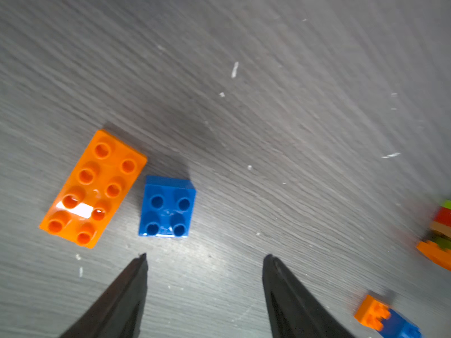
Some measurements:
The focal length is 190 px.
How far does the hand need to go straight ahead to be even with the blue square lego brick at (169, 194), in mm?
roughly 31 millimeters

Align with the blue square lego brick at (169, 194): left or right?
left

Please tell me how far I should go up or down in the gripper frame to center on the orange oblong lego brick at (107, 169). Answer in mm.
up: 35 millimeters

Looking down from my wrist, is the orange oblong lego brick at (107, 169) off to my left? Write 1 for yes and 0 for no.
1

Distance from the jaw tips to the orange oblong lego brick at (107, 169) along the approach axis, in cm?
roughly 3.4 centimeters

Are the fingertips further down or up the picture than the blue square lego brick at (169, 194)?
down

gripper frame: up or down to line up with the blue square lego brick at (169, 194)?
up

